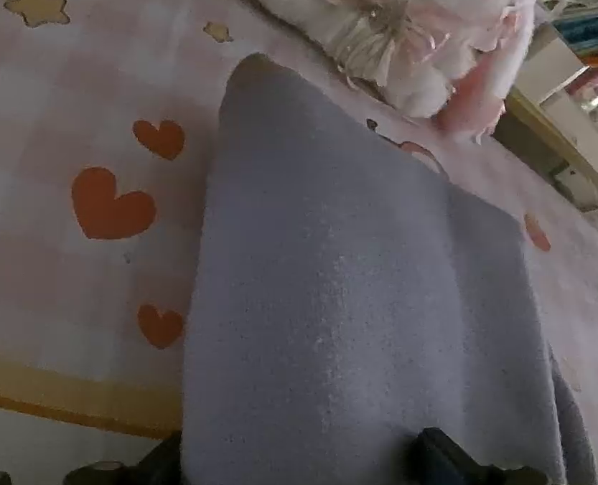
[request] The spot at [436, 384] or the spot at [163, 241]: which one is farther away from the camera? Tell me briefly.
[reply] The spot at [163, 241] is the farther one.
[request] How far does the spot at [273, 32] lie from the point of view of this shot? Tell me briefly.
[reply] Estimated at 0.339m.
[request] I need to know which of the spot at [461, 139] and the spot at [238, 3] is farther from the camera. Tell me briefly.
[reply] The spot at [461, 139] sits farther back.
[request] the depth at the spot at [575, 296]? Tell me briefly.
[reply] It's roughly 0.417m from the lens.
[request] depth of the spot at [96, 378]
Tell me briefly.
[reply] Estimated at 0.153m.
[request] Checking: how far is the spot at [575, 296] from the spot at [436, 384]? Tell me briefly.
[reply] approx 0.319m
